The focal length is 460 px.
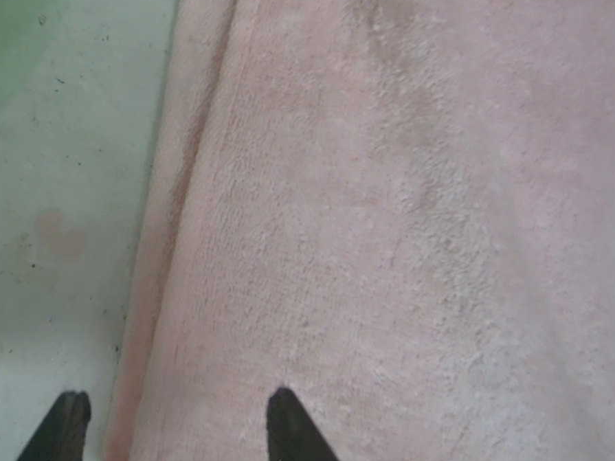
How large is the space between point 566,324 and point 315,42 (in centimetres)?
12.7

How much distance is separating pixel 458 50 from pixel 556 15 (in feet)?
0.14

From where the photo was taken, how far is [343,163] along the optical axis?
6.28 inches

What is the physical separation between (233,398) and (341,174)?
74mm

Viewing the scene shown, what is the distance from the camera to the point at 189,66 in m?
0.14

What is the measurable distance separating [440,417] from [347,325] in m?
0.04

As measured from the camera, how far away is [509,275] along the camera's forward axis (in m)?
0.19

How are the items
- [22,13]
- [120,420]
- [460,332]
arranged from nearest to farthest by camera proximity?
1. [22,13]
2. [120,420]
3. [460,332]

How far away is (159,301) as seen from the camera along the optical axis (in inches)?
5.46

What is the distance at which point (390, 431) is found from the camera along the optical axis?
171mm

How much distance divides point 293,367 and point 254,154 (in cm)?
6.4

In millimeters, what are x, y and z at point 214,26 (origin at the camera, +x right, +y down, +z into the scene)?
(-29, -61, 140)

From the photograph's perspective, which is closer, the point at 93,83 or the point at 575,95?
the point at 93,83

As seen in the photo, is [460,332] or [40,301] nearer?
[40,301]

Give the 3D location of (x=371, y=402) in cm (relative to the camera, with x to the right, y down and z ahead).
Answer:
(1.7, 5.0, 16.8)

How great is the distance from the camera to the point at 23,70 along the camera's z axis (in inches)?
4.60

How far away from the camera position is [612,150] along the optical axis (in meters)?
0.20

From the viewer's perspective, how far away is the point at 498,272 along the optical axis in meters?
0.18

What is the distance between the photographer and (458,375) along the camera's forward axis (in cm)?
18.0

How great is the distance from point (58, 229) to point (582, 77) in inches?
7.60

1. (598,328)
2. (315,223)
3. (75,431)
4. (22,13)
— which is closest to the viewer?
(75,431)

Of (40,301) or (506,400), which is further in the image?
(506,400)

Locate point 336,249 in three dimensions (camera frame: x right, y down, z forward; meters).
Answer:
(0.007, 0.005, 0.161)
